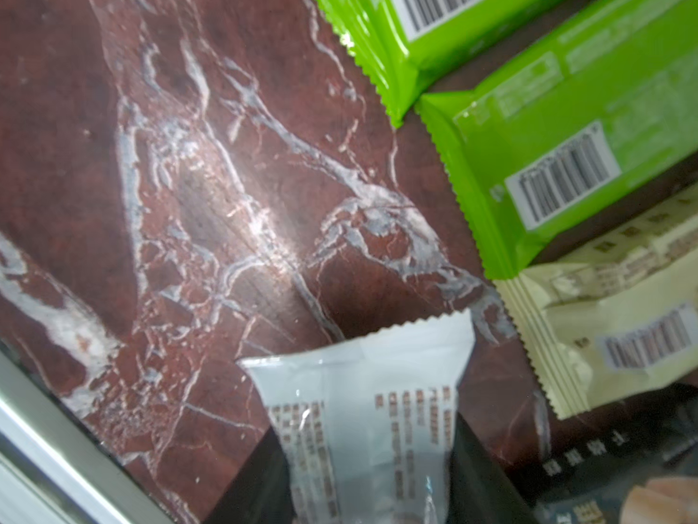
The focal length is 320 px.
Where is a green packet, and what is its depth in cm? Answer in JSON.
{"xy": [667, 65], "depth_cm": 7.6}
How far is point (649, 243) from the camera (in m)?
0.085
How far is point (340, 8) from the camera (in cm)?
8.0
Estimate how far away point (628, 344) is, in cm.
9.2
